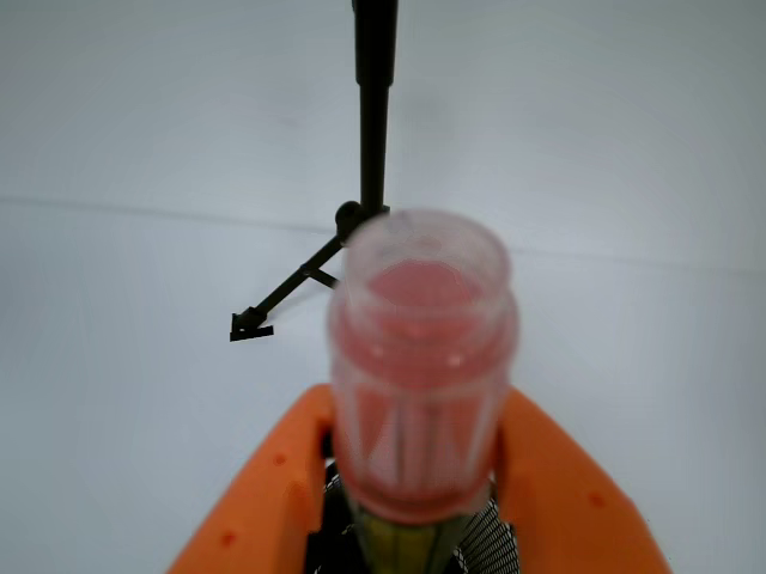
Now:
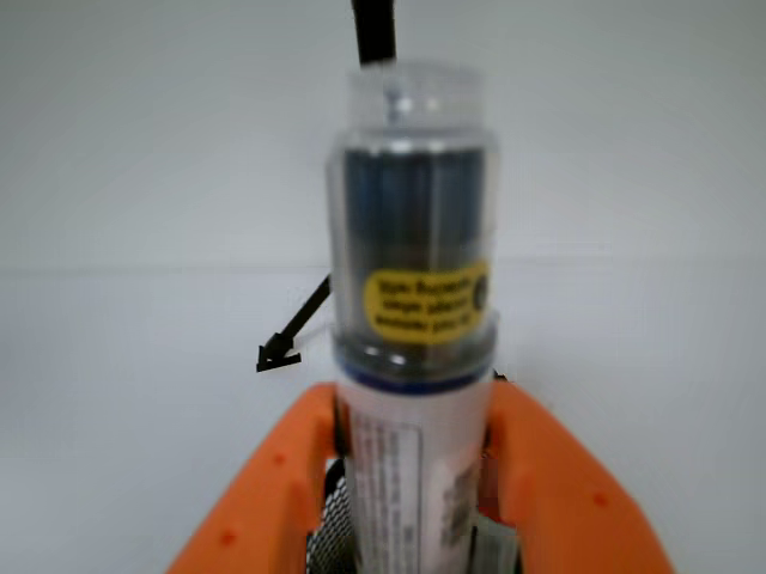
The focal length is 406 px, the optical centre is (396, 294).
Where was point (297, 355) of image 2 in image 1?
[270, 327]
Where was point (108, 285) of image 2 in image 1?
[70, 220]
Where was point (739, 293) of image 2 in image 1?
[676, 308]
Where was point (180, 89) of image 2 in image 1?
[153, 26]
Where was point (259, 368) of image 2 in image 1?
[232, 337]
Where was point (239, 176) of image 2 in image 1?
[216, 128]
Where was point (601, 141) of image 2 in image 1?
[587, 150]
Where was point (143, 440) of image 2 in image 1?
[120, 401]
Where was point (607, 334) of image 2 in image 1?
[554, 336]
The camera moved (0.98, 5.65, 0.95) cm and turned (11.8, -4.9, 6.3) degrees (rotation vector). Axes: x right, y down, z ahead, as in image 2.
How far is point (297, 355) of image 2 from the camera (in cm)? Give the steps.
Same point in image 1: (270, 327)
Lens distortion: small
With the camera's turn undone = (270, 327) rotated by (-11.8, 4.9, -6.3) degrees = (312, 424)
Shift in y = 424 - 355 = 69 px
Pixels from centre = 424 - 294 = 130 px
Depth = (focal length · move down - pixels from centre · move ahead) / shift = (406 · 5.65 - 130 · 0.95) / 69 = (2293.9 - 123.5) / 69 = 2170.4 / 69 = 31.5 cm
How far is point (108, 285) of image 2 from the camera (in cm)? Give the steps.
Same point in image 1: (70, 220)
Lens distortion: small
With the camera's turn undone = (70, 220) rotated by (-11.8, 4.9, -6.3) degrees = (124, 338)
Shift in y = 338 - 285 = 53 px
Pixels from centre = 338 - 294 = 44 px
Depth = (focal length · move down - pixels from centre · move ahead) / shift = (406 · 5.65 - 44 · 0.95) / 53 = (2293.9 - 41.8) / 53 = 2252.1 / 53 = 42.5 cm
